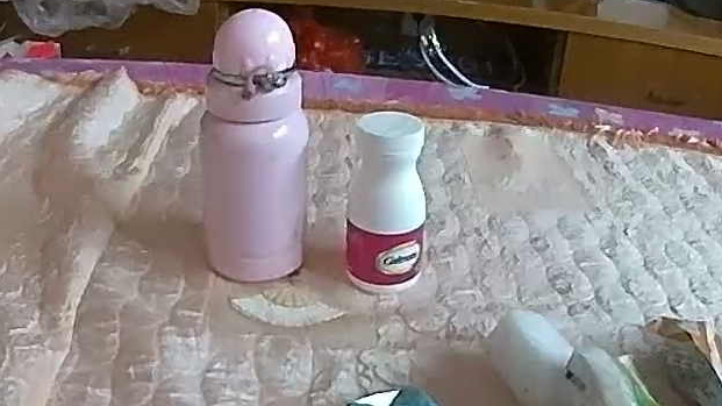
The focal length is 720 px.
Which is nearer the left edge of the frame, the white pill bottle located at (386, 205) or the pink bottle located at (255, 152)? -> The pink bottle
Suppose the pink bottle located at (255, 152) gets towed away from the white pill bottle located at (386, 205). Which side of the pink bottle located at (255, 152) is at the front, right or left? -> Left
